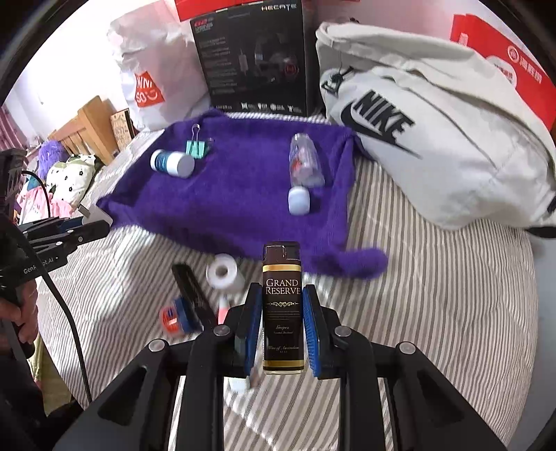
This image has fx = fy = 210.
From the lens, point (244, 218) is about 9.4 in away.
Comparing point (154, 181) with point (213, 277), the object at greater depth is point (154, 181).
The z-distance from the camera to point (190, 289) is 7.4 in.
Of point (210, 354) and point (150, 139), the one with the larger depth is point (150, 139).
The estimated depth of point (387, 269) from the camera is 7.7 in.
